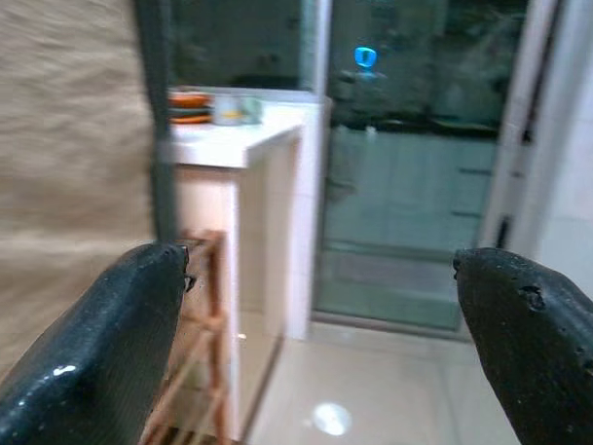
I'd like to know which is nearer the camera: the spot at column 128, row 225 or the spot at column 332, row 410. Reply in plain English.

Measured from the camera, the closer of the spot at column 128, row 225 and the spot at column 332, row 410 is the spot at column 128, row 225.

Tell me how far it is between the container near column 237, row 109 and the spot at column 276, row 189. Reply in plain English.

The estimated distance from the spot at column 276, row 189 to the container near column 237, row 109 is 22.5 centimetres.

what depth is the spot at column 276, row 189 at
Reply in plain English.

In this image, the depth of the spot at column 276, row 189 is roughly 99.8 centimetres.

